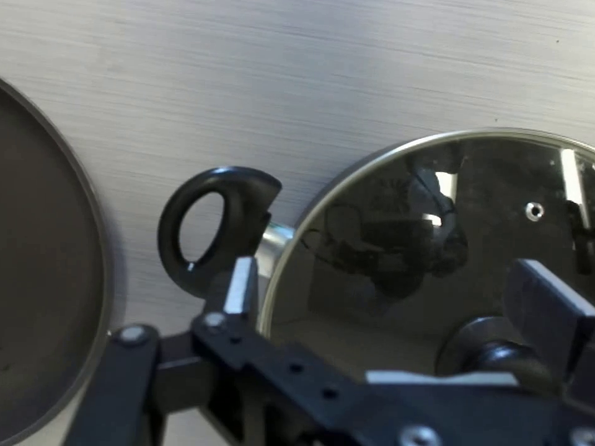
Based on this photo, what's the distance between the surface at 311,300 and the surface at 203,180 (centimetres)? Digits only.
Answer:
9.5
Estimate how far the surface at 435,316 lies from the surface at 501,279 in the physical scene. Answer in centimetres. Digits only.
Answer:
4.2
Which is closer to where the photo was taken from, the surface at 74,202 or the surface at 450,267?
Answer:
surface at 450,267
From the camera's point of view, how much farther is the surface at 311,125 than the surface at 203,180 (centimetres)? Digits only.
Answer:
10.7
